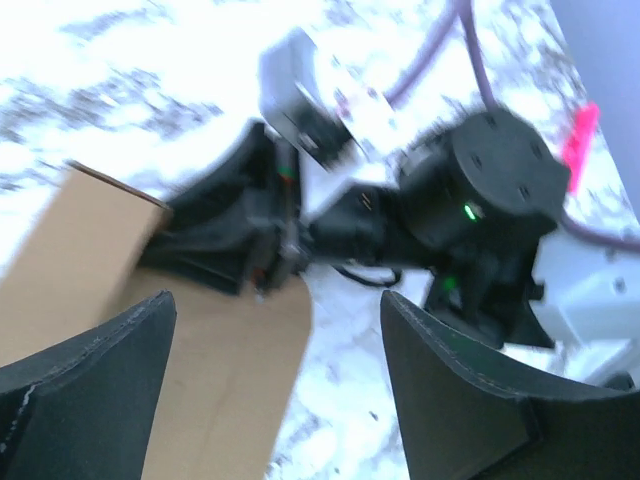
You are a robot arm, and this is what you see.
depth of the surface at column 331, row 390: 352 mm
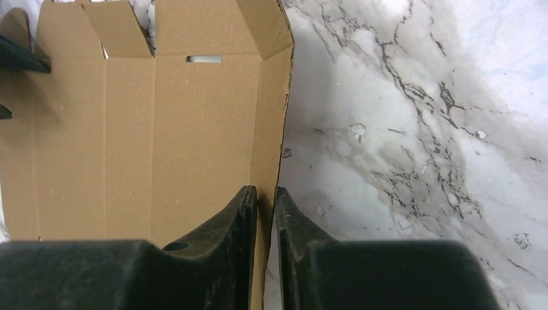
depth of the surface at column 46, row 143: 254 mm
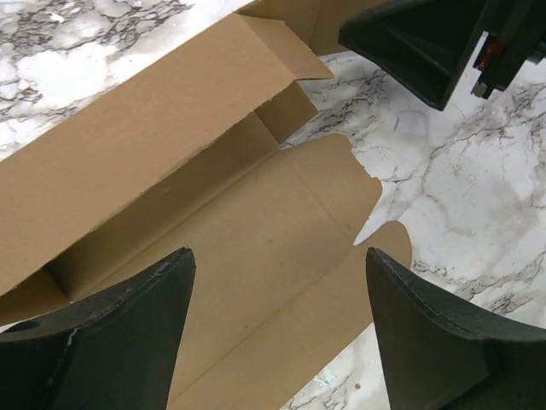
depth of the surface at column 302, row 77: 177 mm
